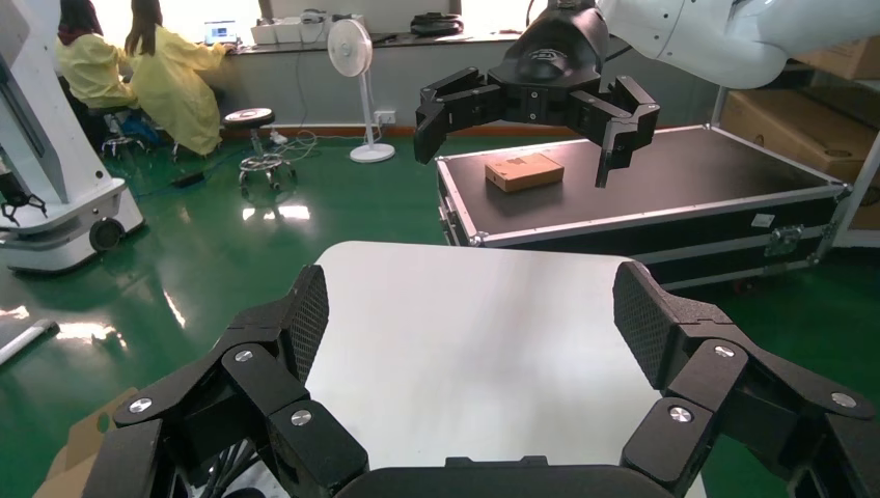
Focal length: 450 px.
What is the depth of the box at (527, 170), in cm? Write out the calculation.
True size: about 26.7 cm
Endpoints: (489, 180), (557, 164)
Size in pixels = sqrt((557 - 489)^2 + (180 - 164)^2) = 70 px
Distance from the camera = focal length * true size / size in pixels = 450 * 26.7 / 70 = 171.6 cm
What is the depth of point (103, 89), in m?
3.177
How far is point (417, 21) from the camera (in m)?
3.457
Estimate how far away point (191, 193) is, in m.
2.928
